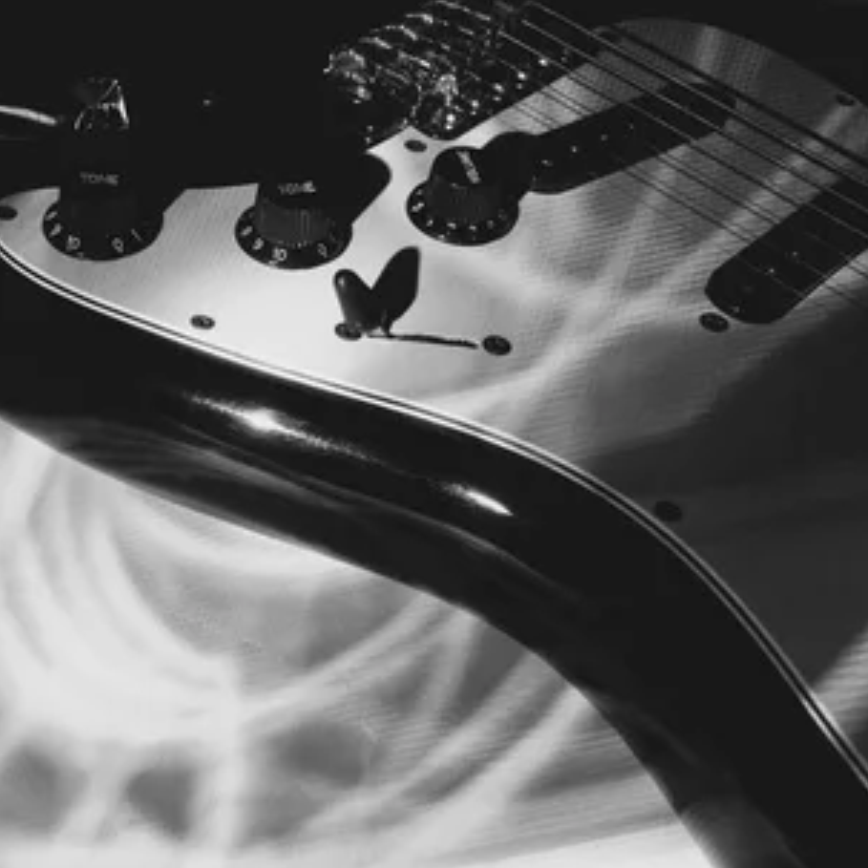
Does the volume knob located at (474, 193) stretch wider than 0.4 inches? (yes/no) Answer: yes
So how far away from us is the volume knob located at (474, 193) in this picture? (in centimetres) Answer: Looks like 52.0 centimetres.
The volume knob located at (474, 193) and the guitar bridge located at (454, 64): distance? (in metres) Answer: Just about 0.051 metres.
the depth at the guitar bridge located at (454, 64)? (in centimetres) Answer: Maybe 55.8 centimetres.
